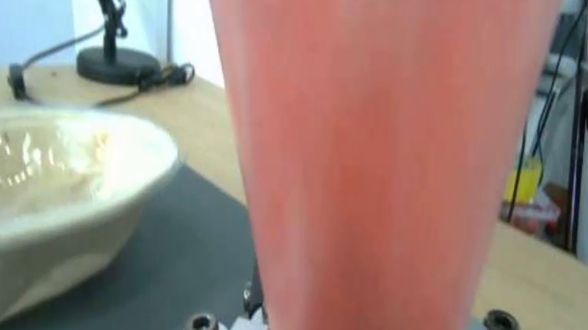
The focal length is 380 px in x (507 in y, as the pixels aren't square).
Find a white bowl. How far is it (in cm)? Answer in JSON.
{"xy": [31, 194], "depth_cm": 26.9}
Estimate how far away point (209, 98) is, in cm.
67.1
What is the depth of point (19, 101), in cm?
52.2
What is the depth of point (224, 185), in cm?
42.7
